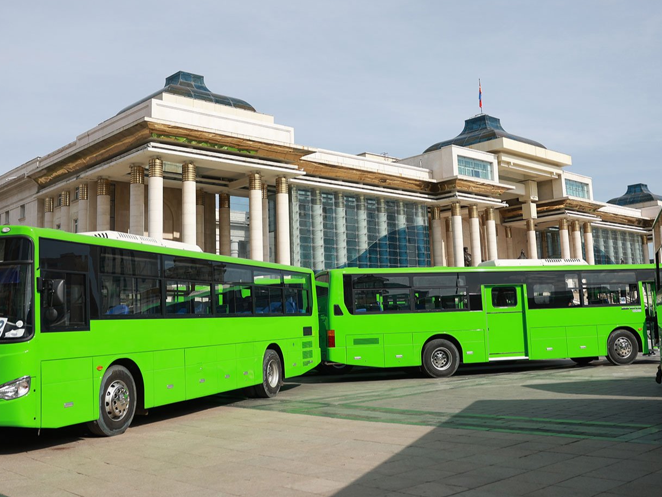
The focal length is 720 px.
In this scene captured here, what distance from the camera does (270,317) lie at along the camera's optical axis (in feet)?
45.1

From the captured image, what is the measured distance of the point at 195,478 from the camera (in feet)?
21.5

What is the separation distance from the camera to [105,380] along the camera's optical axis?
926 centimetres

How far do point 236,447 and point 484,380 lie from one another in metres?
8.81

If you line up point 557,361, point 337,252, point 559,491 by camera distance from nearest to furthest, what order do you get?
point 559,491
point 557,361
point 337,252

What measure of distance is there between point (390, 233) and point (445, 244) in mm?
8295

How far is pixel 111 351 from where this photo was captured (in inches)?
367

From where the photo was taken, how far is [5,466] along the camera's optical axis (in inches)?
296

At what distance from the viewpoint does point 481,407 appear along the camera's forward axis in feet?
35.7

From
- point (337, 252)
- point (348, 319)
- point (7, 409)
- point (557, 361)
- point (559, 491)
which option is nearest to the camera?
point (559, 491)

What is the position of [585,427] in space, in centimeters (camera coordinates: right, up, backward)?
(303, -213, -859)

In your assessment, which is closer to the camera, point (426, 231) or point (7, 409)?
point (7, 409)

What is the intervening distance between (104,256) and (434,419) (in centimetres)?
493

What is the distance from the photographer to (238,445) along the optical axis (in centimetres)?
832

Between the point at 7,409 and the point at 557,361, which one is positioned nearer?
the point at 7,409

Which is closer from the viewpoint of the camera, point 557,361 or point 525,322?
point 525,322

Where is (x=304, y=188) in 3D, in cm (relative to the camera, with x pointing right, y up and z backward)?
(-153, 347, -4133)

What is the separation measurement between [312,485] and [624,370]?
40.7 feet

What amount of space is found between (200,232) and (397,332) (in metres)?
28.4

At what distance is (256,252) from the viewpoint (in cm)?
3679

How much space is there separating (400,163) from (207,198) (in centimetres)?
1483

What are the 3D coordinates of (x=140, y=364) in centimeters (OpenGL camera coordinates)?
(-263, -160, -989)

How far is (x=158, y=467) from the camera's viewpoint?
7161 millimetres
